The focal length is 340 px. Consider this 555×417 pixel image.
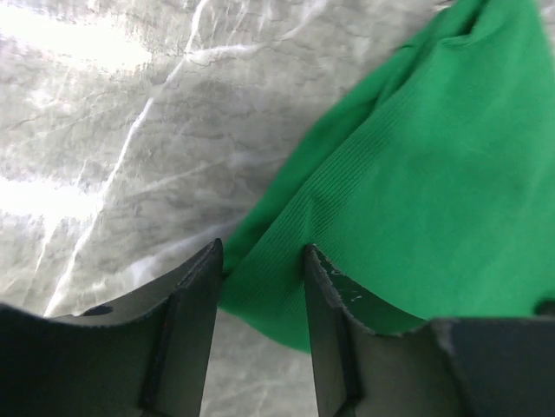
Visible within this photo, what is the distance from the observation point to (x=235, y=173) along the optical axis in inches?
5.96

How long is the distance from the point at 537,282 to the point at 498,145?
101mm

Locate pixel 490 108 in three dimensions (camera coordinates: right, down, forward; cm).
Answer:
(10.8, -5.1, 16.9)

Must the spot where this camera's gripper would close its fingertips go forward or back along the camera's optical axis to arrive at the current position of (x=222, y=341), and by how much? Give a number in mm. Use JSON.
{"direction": "forward", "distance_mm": 27}

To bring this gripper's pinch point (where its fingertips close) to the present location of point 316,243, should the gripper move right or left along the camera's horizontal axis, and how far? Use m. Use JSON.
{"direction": "right", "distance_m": 0.024}

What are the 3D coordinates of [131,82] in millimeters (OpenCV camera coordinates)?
(-55, -49, 128)

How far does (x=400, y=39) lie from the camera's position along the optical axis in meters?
0.157

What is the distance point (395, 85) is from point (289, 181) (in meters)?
0.066

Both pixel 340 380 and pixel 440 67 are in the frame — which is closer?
pixel 340 380

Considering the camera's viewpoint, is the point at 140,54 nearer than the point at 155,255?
Yes

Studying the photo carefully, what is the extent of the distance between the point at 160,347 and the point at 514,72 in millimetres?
196

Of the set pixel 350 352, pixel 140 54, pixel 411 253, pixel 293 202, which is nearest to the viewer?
pixel 350 352

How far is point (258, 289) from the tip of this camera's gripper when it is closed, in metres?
0.020

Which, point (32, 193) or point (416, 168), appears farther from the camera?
point (416, 168)

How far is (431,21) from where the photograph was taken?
6.19 inches

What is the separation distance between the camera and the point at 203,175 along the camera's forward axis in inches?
5.81

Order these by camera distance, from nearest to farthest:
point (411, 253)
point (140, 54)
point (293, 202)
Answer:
point (140, 54) < point (293, 202) < point (411, 253)

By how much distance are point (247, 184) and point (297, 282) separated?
0.167 ft

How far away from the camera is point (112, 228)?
0.466 ft

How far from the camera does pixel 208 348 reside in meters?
0.121

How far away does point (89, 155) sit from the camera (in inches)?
5.17

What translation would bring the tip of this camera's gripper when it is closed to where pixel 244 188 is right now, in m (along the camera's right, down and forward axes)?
(-0.009, -0.028, 0.006)

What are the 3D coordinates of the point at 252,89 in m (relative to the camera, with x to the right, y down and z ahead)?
(-0.010, -0.051, 0.143)

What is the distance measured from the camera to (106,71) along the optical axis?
12.5 centimetres

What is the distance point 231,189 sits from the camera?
0.503 feet

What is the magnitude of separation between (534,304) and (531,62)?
150 millimetres

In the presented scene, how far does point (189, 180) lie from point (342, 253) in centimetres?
7.9
